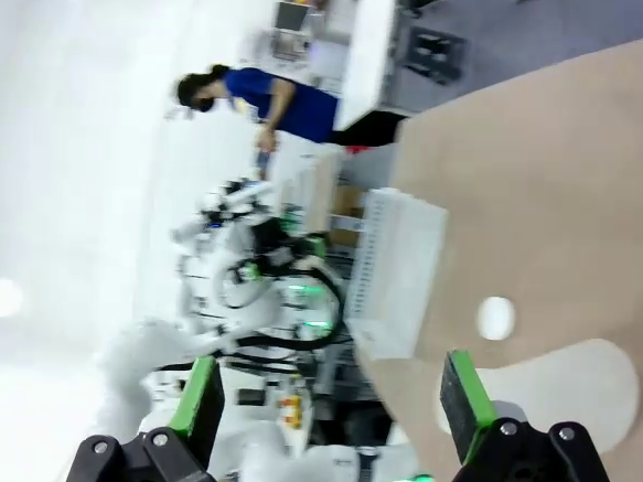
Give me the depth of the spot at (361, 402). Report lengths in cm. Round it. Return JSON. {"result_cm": 222}
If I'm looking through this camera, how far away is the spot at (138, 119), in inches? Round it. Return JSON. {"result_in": 162}
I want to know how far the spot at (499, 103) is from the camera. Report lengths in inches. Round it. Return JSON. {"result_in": 21}
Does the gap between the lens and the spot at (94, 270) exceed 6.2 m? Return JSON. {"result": false}
